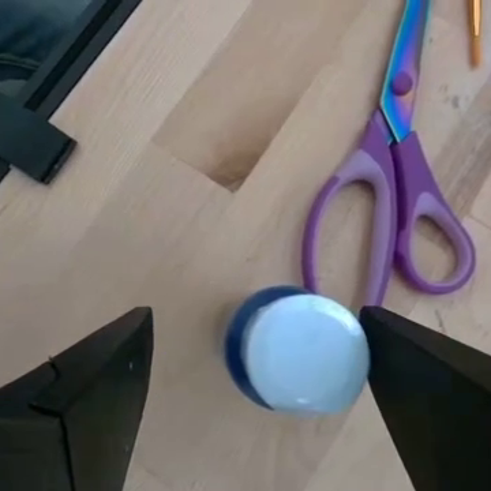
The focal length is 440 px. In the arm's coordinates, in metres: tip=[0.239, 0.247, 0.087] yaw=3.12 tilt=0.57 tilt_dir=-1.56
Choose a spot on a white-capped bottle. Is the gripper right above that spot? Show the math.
White-capped bottle: pixel (299, 349)
Spot straight below the gripper: (254, 324)
Offset right in the image ≈ 0.008 m
Offset up in the image ≈ -0.006 m
Image right, in the arm's axes = (cos(yaw), sin(yaw)) = (cos(3.12), sin(3.12)) = (-1.000, 0.022)
Image up, in the arm's axes = (-sin(yaw), cos(yaw)) = (-0.022, -1.000)
Move = offset right × image right + offset up × image up = 0.008 × (-1.000, 0.022) + (-0.006) × (-0.022, -1.000) = (-0.008, 0.006) m
Goal = tip + move = (0.239, 0.247) + (-0.008, 0.006) = (0.231, 0.253) m
Distance to move = √((-0.008)² + 0.006²) = 0.010 m
Lined up (within 0.02 m)? 0.010 < 0.02, so yes
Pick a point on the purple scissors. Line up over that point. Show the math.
Purple scissors: pixel (401, 191)
Spot straight below the gripper: (254, 324)
Offset right in the image ≈ 0.073 m
Offset up in the image ≈ 0.063 m
Image right, in the arm's axes = (cos(yaw), sin(yaw)) = (cos(3.12), sin(3.12)) = (-1.000, 0.022)
Image up, in the arm's axes = (-sin(yaw), cos(yaw)) = (-0.022, -1.000)
Move = offset right × image right + offset up × image up = 0.073 × (-1.000, 0.022) + 0.063 × (-0.022, -1.000) = (-0.074, -0.061) m
Goal = tip + move = (0.239, 0.247) + (-0.074, -0.061) = (0.165, 0.186) m
Distance to move = √((-0.074)² + (-0.061)²) = 0.096 m
Lined up already (within 0.02 m)? 0.096 ≥ 0.02, so no
